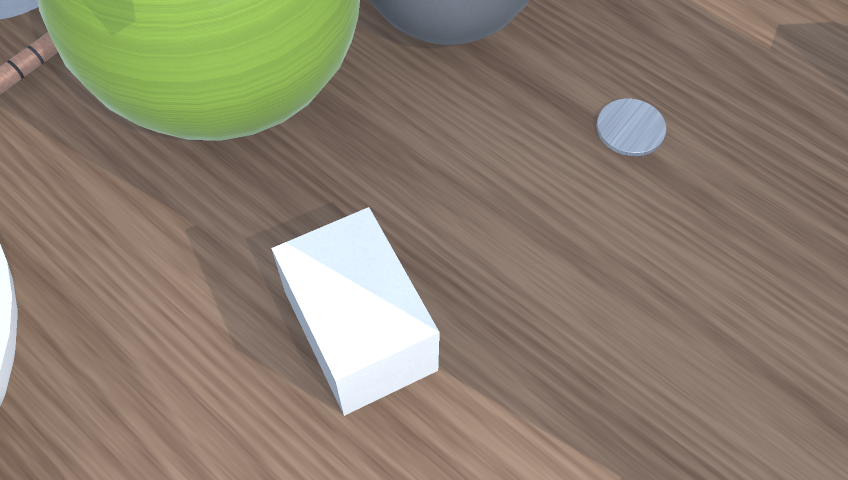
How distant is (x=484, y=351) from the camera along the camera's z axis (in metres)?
0.222

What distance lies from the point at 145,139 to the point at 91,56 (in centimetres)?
5.1

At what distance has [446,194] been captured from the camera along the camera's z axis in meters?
0.246

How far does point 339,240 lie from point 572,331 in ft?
0.214

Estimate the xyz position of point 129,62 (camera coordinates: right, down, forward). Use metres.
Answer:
(-0.069, -0.042, 0.204)

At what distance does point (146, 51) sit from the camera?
201mm

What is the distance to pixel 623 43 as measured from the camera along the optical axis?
10.82 inches

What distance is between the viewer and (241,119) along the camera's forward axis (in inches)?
8.74

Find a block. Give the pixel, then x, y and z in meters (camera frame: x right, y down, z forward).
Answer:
(358,310), at (-0.015, 0.016, 0.202)

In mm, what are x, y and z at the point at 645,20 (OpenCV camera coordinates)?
(72, -71, 280)

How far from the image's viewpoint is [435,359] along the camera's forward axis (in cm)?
21.2

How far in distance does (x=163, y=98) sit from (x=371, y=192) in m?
0.064

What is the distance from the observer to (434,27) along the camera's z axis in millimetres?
247

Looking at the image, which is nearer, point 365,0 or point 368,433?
point 368,433

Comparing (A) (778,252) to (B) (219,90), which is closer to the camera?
(B) (219,90)

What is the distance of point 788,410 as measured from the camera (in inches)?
8.43

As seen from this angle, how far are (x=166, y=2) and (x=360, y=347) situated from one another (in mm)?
89

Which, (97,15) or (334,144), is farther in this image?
(334,144)
